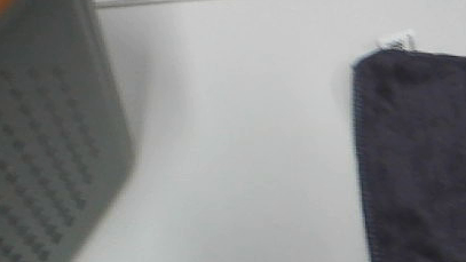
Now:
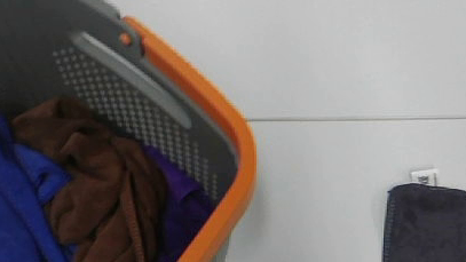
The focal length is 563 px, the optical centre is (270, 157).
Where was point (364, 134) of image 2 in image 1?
[312, 7]
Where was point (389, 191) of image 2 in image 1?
[353, 67]
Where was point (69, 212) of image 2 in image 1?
out of view
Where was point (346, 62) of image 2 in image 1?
out of view
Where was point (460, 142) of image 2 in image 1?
[438, 4]
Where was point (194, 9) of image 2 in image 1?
out of view
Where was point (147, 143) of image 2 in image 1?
hidden
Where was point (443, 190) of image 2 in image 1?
[425, 56]
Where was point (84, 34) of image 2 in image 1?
out of view
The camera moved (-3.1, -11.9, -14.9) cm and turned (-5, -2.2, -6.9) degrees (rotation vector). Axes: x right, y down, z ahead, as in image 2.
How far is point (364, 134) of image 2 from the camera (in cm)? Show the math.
Same point in image 1: (312, 7)
Lens distortion: small
With the camera's turn undone = (312, 7) rotated by (5, 2.2, 6.9) degrees = (357, -40)
Disparity in y = -40 - 134 = -174 px
Pixels from centre = -40 - 157 = -197 px
Depth = (focal length · move down - pixels from centre · move ahead) / disparity = (563 · (-11.9) - (-197) · (-14.9)) / (-174) = (-6699.7 - 2935.3) / (-174) = -9635 / (-174) = 55.4 cm
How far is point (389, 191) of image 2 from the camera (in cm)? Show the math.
Same point in image 1: (353, 67)
Lens distortion: small
With the camera's turn undone = (353, 67) rotated by (5, 2.2, 6.9) degrees = (390, 27)
Disparity in y = 27 - 191 = -164 px
Pixels from centre = 27 - 157 = -130 px
Depth = (focal length · move down - pixels from centre · move ahead) / disparity = (563 · (-11.9) - (-130) · (-14.9)) / (-164) = (-6699.7 - 1937) / (-164) = -8636.7 / (-164) = 52.7 cm
